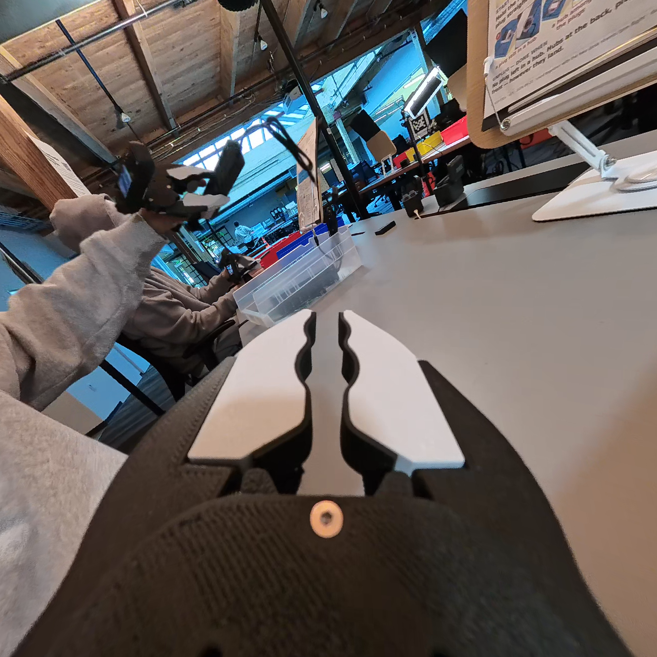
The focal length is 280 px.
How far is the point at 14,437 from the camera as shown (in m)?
0.245

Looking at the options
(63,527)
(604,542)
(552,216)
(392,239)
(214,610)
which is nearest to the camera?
(214,610)

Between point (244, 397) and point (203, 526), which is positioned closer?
point (203, 526)

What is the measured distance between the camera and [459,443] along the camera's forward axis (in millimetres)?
69

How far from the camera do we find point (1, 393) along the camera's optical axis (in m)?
0.283

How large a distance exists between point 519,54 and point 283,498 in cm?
49.2

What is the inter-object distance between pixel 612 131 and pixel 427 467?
11.481ft

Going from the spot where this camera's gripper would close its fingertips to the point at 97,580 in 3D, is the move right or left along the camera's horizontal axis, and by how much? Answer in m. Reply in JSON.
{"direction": "left", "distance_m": 0.038}

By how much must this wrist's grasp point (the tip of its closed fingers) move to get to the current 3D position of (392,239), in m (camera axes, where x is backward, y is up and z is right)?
(-0.594, 0.233, 0.173)

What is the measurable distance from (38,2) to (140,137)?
4295mm

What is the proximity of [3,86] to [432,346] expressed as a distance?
487.0cm

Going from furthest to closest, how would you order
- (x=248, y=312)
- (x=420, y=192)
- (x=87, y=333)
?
(x=420, y=192) > (x=248, y=312) > (x=87, y=333)

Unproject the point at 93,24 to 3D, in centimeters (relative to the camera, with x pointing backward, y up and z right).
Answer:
(-281.4, 310.7, -240.2)

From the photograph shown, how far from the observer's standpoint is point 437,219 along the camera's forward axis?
66.2cm

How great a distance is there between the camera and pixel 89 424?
3308 mm

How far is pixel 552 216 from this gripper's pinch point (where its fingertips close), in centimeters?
41.8

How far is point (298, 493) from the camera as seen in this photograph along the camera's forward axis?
0.237 m

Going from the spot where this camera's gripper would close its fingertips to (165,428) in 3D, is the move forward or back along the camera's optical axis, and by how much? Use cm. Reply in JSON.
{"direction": "back", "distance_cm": 7.5}

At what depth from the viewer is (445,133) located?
2.043 m

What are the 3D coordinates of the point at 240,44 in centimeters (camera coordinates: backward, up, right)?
(-439.5, 452.1, -141.1)

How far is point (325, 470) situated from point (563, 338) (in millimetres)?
226

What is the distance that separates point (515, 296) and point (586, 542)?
0.228 m

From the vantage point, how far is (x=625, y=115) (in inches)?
84.26

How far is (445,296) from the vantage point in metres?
0.370

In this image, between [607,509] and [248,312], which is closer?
[607,509]

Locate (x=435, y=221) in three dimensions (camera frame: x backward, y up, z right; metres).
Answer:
(-0.669, 0.260, 0.259)

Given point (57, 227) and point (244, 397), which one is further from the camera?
point (57, 227)
